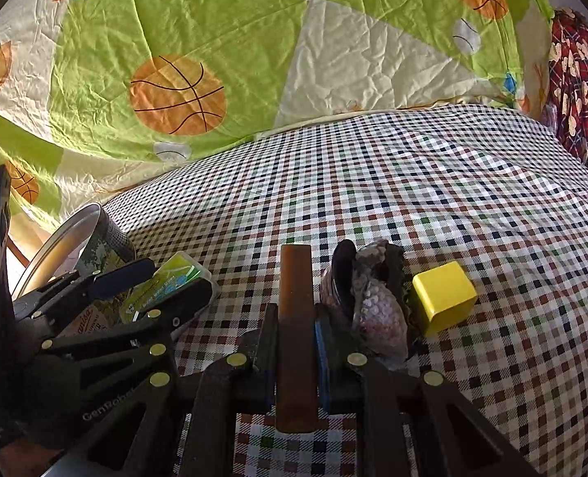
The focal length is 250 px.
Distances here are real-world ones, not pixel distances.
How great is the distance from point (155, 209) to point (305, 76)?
11.79 inches

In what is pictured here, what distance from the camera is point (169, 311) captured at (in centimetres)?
11.4

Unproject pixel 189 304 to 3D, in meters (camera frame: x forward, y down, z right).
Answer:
(0.131, 0.037, -0.059)

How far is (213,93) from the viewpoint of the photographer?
322 mm

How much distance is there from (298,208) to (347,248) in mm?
110

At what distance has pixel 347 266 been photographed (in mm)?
125

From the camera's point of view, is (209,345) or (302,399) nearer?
(302,399)

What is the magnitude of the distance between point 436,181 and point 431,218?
5.8 cm

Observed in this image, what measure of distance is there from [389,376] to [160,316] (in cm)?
10.2

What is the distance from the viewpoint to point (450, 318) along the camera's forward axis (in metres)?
0.11

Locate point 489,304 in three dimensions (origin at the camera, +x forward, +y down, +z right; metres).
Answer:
(0.115, 0.039, 0.119)

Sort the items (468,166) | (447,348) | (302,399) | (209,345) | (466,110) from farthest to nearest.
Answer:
(466,110) > (468,166) > (209,345) > (447,348) > (302,399)

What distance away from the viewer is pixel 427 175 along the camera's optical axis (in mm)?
220

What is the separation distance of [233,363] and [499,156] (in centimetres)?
32.4

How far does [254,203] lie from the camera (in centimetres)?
26.2

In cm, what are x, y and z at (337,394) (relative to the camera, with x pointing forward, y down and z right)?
(6.5, 4.7, 1.3)

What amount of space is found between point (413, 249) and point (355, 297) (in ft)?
0.25

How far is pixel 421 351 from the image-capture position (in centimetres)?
11.3

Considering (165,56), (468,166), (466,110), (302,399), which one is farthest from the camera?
(466,110)

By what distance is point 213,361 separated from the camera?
0.14 meters

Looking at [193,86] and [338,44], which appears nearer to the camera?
[338,44]

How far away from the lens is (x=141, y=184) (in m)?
0.44

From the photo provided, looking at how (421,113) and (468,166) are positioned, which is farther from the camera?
(421,113)
